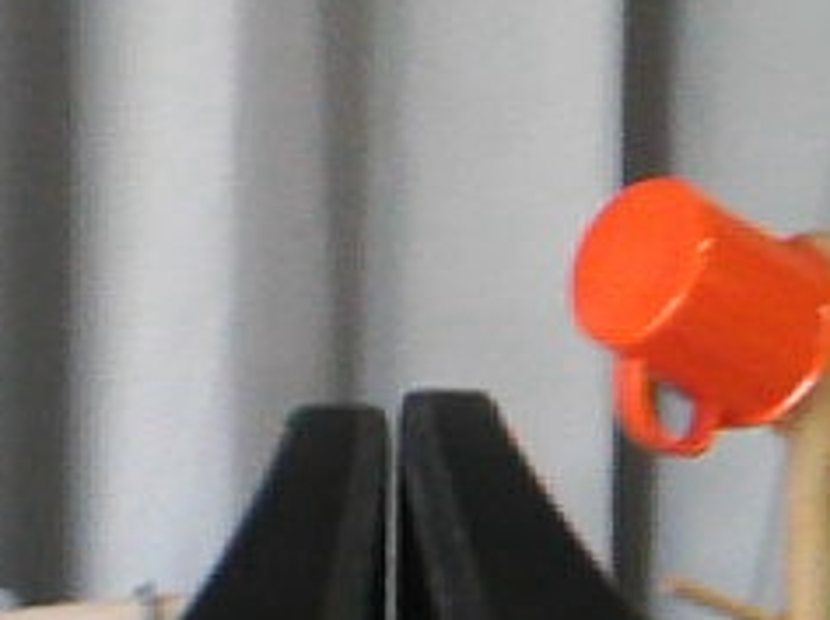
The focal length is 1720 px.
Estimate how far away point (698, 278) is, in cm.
57.4
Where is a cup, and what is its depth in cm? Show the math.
Position in the image: (723, 313)
Edges: (575, 270), (812, 385)
Apparent size = √((812 - 575)² + (385 - 270)²) = 263 px
Physical size ≈ 9.0 cm
Distance from the camera = focal length · physical size / apparent size = 1720 · 9.0 / 263 = 58.9 cm
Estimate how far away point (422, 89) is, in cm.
73.7
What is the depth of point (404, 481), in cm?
10.1
